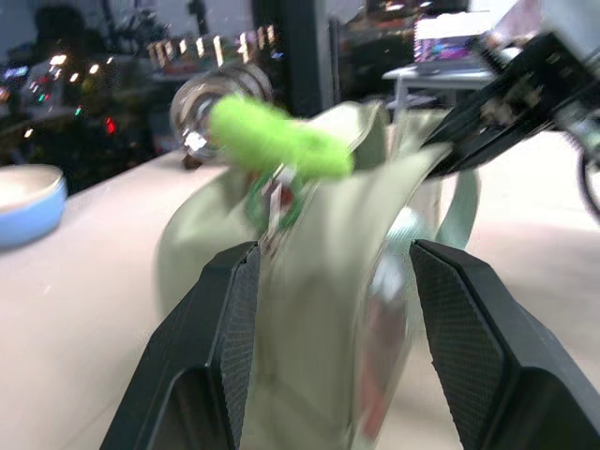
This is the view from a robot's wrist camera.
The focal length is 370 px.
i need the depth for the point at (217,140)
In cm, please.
15.5 cm.
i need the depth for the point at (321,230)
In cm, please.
13.1 cm.
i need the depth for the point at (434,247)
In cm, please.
9.5 cm.
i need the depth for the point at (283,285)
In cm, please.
13.3 cm.
